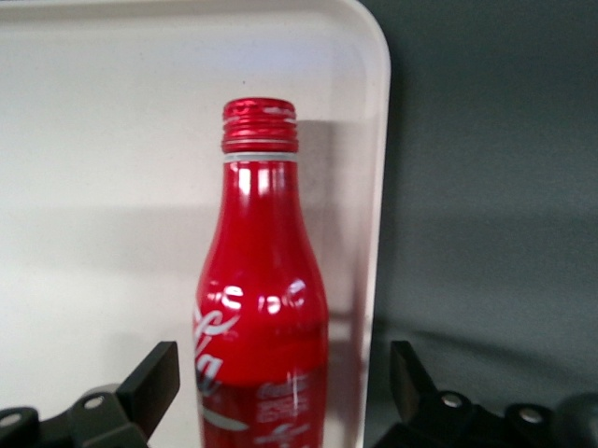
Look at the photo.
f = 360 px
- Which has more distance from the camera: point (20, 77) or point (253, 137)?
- Point (20, 77).
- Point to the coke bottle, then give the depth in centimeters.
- (266, 309), 13cm
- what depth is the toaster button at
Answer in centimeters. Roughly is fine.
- No toaster button in view.
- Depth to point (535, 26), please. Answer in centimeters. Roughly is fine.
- 15cm.
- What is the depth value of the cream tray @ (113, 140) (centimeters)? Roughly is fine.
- 18cm.
